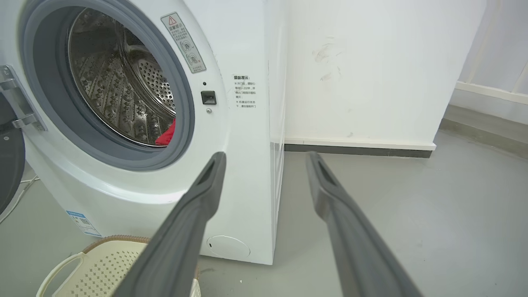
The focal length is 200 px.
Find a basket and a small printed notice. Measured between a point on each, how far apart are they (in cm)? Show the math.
Basket: pixel (109, 257), depth ≈ 50.0 cm
Small printed notice: pixel (244, 94), depth ≈ 29.6 cm
Difference across the image ≈ 51.1 cm
Depth difference = 50.0 − 29.6 = 20.4 cm
Straight-line distance = √(difference across the image² + depth difference²) = √(51.1² + 20.4²) = 55.0 cm
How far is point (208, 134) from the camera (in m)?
0.37
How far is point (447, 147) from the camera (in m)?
1.01
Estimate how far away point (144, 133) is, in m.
0.69
